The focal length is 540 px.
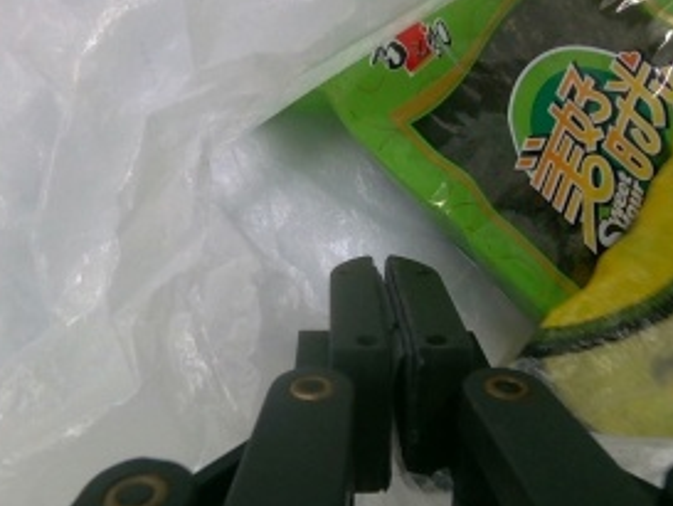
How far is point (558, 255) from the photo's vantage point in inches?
4.88

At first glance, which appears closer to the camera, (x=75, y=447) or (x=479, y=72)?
(x=75, y=447)

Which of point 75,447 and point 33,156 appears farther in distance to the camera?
point 33,156

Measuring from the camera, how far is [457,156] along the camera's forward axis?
4.85 inches

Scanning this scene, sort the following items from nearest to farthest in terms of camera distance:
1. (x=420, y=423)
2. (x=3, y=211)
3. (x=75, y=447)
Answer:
(x=420, y=423) < (x=75, y=447) < (x=3, y=211)

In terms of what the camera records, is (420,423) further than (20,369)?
No

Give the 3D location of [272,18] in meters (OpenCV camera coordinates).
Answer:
(-0.018, -0.065, 0.150)

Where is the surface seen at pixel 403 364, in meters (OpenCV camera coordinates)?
(0.010, 0.016, 0.079)

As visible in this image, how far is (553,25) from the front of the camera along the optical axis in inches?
5.58

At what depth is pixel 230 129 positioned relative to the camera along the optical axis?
13.8cm

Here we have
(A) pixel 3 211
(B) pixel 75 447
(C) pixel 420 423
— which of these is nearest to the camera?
(C) pixel 420 423

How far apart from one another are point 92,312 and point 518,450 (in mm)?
83

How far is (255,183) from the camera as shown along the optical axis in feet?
0.440

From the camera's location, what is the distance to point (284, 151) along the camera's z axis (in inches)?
5.40

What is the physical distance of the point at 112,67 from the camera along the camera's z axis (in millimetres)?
137

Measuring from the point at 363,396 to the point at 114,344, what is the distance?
53 mm

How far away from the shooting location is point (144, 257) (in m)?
0.116

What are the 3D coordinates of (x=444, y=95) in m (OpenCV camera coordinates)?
(0.025, -0.037, 0.127)

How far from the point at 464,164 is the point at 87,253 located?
9.0 cm

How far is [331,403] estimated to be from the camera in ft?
0.220

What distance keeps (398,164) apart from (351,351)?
54 millimetres

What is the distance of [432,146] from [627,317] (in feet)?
0.189

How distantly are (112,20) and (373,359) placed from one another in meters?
0.117
